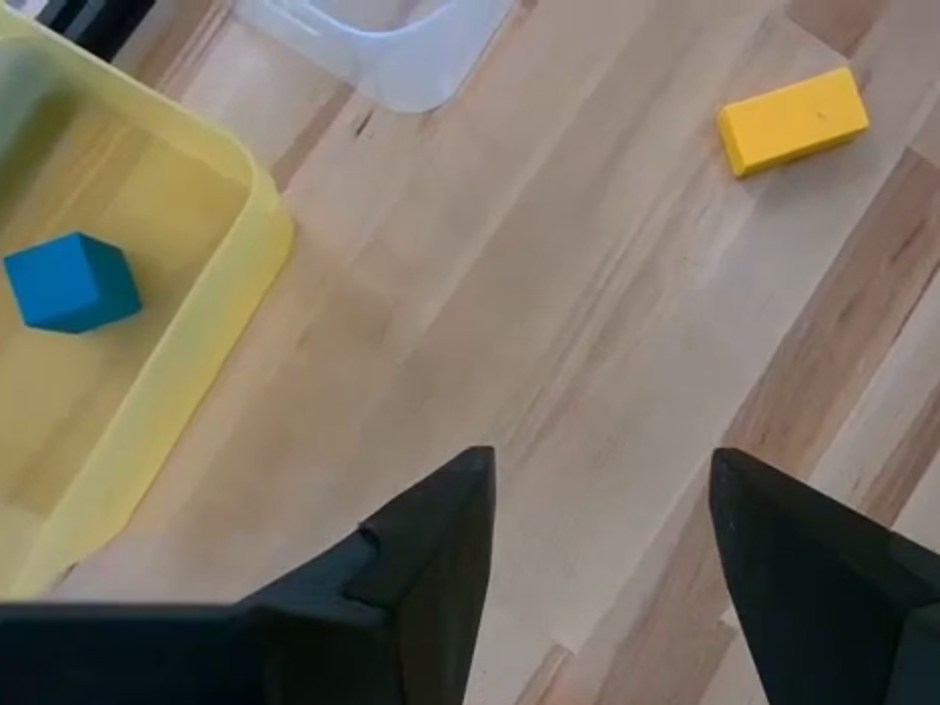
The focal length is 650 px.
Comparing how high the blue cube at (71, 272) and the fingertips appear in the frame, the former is higher.
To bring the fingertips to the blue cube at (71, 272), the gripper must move 19.6 centimeters left, 0.6 centimeters up and 14.7 centimeters forward.
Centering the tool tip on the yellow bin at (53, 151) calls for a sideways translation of 22.6 centimeters left.
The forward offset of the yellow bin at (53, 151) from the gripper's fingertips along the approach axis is 19.4 centimeters.
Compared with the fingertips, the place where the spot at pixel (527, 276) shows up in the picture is higher.
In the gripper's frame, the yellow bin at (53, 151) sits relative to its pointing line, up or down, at 4.8 centimeters up.
